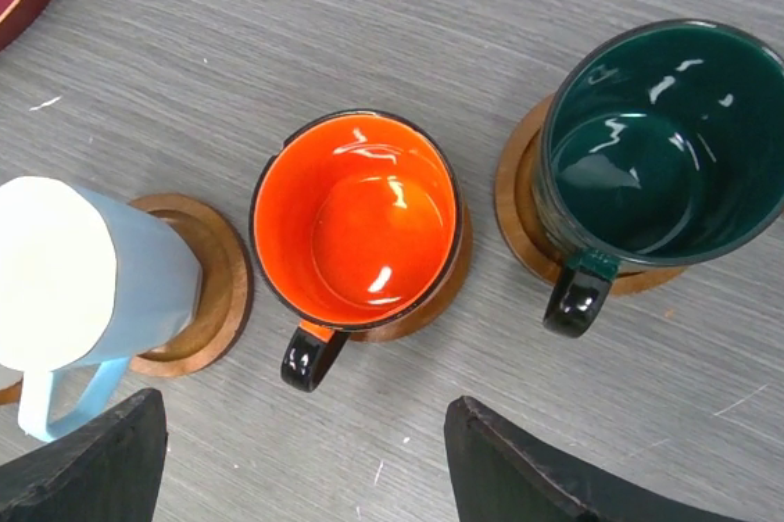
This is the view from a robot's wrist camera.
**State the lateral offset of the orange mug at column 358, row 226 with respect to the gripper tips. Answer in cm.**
2.7 right

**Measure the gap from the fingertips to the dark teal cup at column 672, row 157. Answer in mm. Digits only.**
237

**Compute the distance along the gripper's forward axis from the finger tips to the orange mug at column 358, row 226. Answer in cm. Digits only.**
17.1

